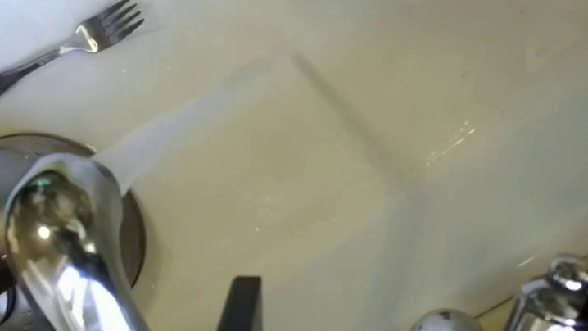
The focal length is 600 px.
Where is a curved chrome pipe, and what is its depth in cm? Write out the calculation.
Position in the image: (64, 202)
Edges: (19, 284), (121, 259)
Apparent size = sqrt((121 - 19)^2 + (284 - 259)^2) = 105 px
Physical size ≈ 2.7 cm
Depth = focal length * physical size / apparent size = 600 * 2.7 / 105 = 15.4 cm
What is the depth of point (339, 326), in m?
0.46
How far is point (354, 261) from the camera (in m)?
0.52
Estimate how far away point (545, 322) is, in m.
0.15
